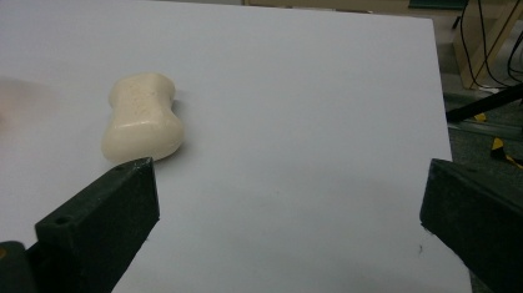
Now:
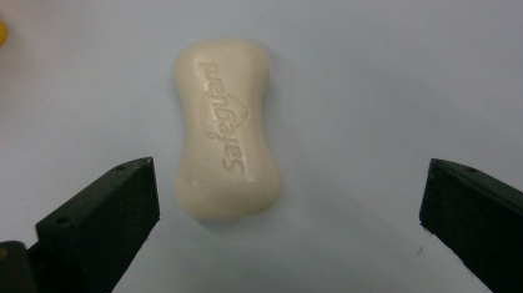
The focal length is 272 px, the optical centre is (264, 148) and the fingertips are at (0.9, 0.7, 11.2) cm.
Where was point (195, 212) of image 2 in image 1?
[112, 150]
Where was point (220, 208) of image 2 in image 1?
[133, 142]
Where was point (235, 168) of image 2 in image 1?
[143, 113]
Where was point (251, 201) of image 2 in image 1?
[157, 132]
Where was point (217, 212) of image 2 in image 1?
[131, 146]
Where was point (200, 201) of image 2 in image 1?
[117, 139]
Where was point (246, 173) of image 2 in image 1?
[151, 114]
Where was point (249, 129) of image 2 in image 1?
[155, 99]
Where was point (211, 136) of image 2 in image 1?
[128, 105]
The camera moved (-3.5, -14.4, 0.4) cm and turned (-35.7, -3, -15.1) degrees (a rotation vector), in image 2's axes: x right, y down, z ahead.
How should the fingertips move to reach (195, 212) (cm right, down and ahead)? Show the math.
Match in image 1: (112, 150)
Lens distortion: small
With the camera's turn undone = (112, 150) rotated by (35.7, 3, 15.1) degrees = (123, -93)
Parallax in y = -93 - 212 = -305 px
Pixels from centre = -93 - 148 = -241 px
Depth = (focal length * move down - pixels from centre * move ahead) / parallax = (272 * (-14.4) - (-241) * 0.4) / (-305) = (-3916.8 - (-96.4)) / (-305) = -3820.4 / (-305) = 12.5 cm
Right of the camera = (x - centre x) * depth / focal length = (195 - 264) * 12.5 / 272 = -3.2 cm
Down from the camera = (y - centre y) * depth / focal length = (212 - 148) * 12.5 / 272 = 2.9 cm
Offset = (right, down, depth) - fingertips = (-3.2, 2.9, 12.5) - (0.9, 0.7, 11.2) = (-4.1, 2.2, 1.3) cm
Would the fingertips close on that exact spot? no
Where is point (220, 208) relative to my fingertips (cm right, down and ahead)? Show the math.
Match in image 1: (133, 142)
Lens distortion: small
With the camera's turn undone = (133, 142) rotated by (35.7, 3, 15.1) degrees = (149, -99)
Parallax in y = -99 - 208 = -307 px
Pixels from centre = -99 - 148 = -247 px
Depth = (focal length * move down - pixels from centre * move ahead) / parallax = (272 * (-14.4) - (-247) * 0.4) / (-307) = (-3916.8 - (-98.8)) / (-307) = -3818 / (-307) = 12.4 cm
Right of the camera = (x - centre x) * depth / focal length = (220 - 264) * 12.4 / 272 = -2.0 cm
Down from the camera = (y - centre y) * depth / focal length = (208 - 148) * 12.4 / 272 = 2.7 cm
Offset = (right, down, depth) - fingertips = (-2.0, 2.7, 12.4) - (0.9, 0.7, 11.2) = (-2.9, 2.0, 1.2) cm
Would the fingertips close on that exact spot? no
